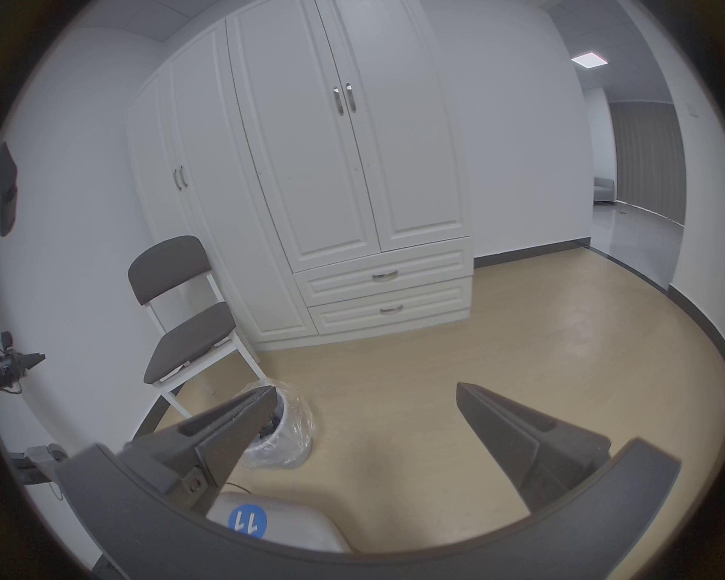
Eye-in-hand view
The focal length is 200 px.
the surface at column 439, row 152 depth: 0.596m
nearer to lens (the surface at column 316, row 267 / the surface at column 447, row 188): The surface at column 447, row 188
the surface at column 512, row 149 camera range: 0.942m
estimated 3D distance, the surface at column 251, row 192 to the surface at column 447, row 188: 0.773m
closer one (the surface at column 447, row 438, the surface at column 251, row 192): The surface at column 447, row 438
